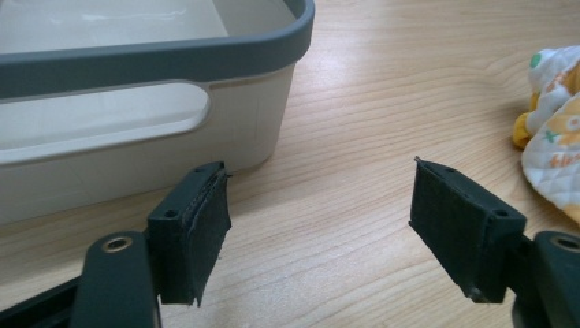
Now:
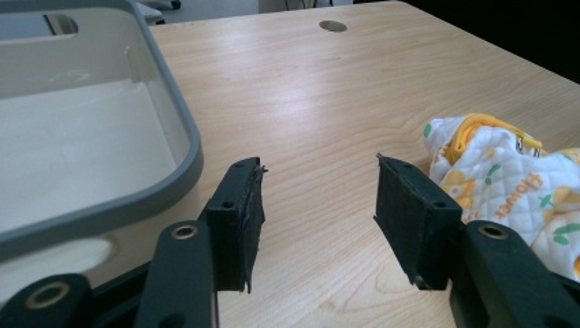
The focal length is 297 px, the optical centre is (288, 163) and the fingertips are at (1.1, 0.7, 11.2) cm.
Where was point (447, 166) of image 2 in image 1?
[566, 96]
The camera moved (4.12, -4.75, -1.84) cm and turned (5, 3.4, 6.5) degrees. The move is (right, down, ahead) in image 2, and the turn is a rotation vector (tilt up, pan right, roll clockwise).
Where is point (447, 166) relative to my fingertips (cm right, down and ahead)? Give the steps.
Same point in image 1: (566, 96)
Lens distortion: small
Without the rotation = (566, 96) rotated by (-5, -3.4, -6.5) degrees = (523, 98)
Parallax in x = 523 - 447 = 76 px
Pixels from centre = 523 - 288 = 235 px
Depth = (focal length * move right - pixels from centre * move ahead) / parallax = (297 * 4.12 - 235 * (-1.84)) / 76 = (1223.64 - (-432.4)) / 76 = 1656.04 / 76 = 21.8 cm
Right of the camera = (x - centre x) * depth / focal length = (447 - 288) * 21.8 / 297 = 11.7 cm
Down from the camera = (y - centre y) * depth / focal length = (166 - 163) * 21.8 / 297 = 0.2 cm
From the fingertips = (right, down, depth) - fingertips = (11.7, 0.2, 21.8) - (1.1, 0.7, 11.2) = (10.6, -0.5, 10.6) cm
If I closed now, would that point be between the fingertips? no
